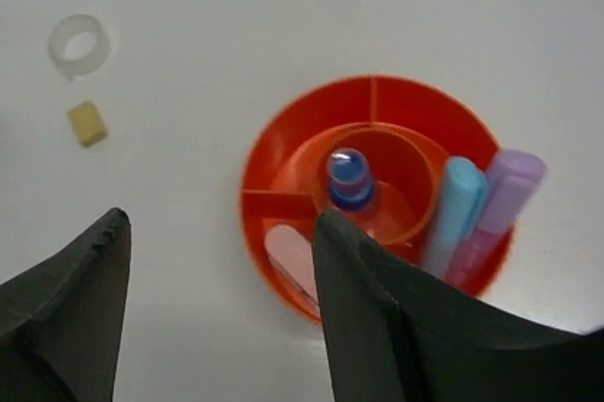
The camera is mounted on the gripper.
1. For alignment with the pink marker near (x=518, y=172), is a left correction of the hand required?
no
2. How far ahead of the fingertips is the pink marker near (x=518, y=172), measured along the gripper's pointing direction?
Roughly 0.075 m ahead of the tips.
